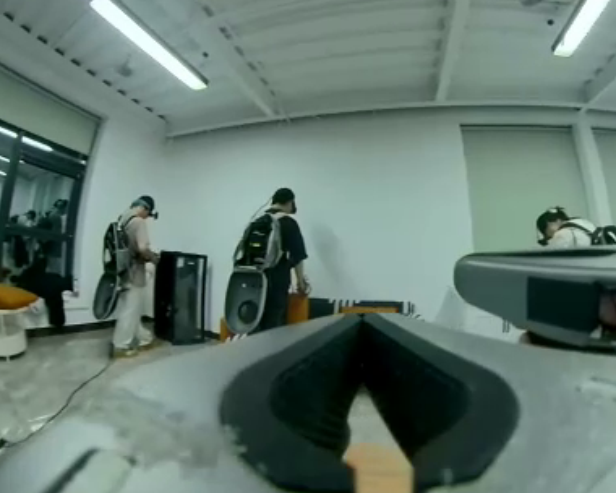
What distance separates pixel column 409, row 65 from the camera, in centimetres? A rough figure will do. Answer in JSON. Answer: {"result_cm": 163}
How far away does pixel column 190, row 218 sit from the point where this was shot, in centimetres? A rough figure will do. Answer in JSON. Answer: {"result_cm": 299}
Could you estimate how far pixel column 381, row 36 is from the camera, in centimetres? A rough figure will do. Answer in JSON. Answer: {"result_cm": 138}
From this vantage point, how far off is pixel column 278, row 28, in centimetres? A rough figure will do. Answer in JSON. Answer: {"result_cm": 145}
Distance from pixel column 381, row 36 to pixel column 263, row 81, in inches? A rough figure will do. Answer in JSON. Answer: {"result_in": 51}
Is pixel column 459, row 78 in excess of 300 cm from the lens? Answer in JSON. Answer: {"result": false}
